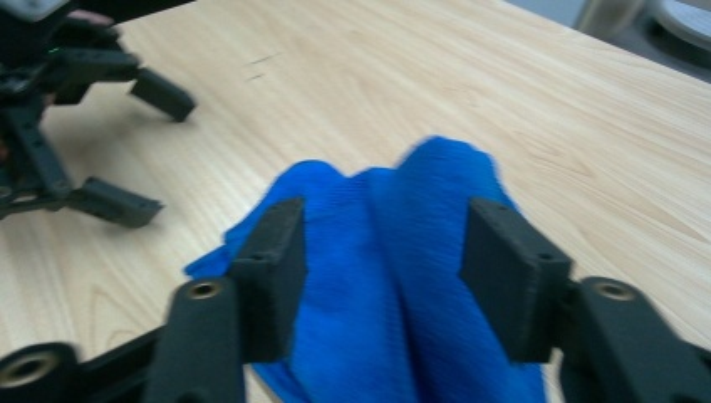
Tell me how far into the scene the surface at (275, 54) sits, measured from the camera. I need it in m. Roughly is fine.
around 0.34m
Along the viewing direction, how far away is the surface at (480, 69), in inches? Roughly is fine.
around 13in
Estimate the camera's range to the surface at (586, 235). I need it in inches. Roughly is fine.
around 9in
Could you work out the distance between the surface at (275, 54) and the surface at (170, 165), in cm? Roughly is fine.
around 15cm
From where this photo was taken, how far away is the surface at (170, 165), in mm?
around 248mm
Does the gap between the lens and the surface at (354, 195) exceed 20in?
no
